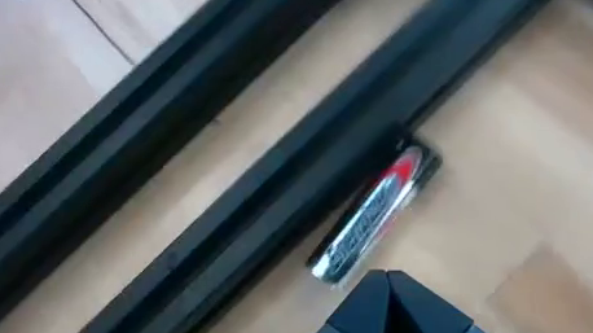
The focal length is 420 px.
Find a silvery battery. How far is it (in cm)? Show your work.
Position in the image: (374, 218)
Edge pixels: (318, 279), (426, 145)
Size in pixels = sqrt((426 - 318)**2 + (279 - 145)**2) = 172 px
Real size ~ 5.0 cm
Distance from the camera = focal length * real size / size in pixels = 420 * 5.0 / 172 = 12.2 cm
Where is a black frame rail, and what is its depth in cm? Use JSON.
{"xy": [234, 191], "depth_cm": 11.8}
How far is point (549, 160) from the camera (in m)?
0.127
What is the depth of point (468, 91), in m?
0.135
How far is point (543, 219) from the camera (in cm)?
12.4
